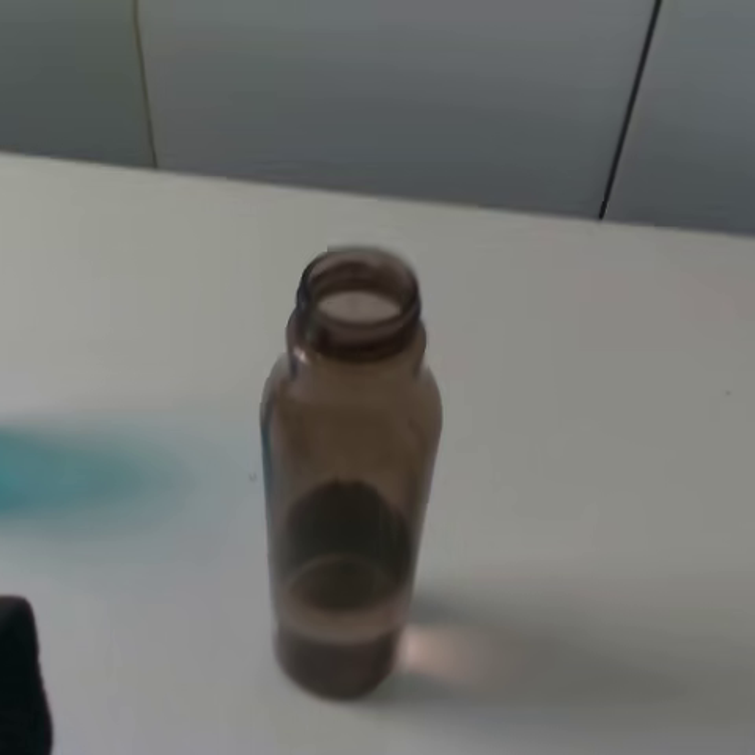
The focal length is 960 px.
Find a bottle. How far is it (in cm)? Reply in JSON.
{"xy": [351, 400], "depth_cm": 30.9}
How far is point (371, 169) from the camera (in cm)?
81.7
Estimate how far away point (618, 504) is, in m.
0.518
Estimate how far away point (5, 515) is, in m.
0.484
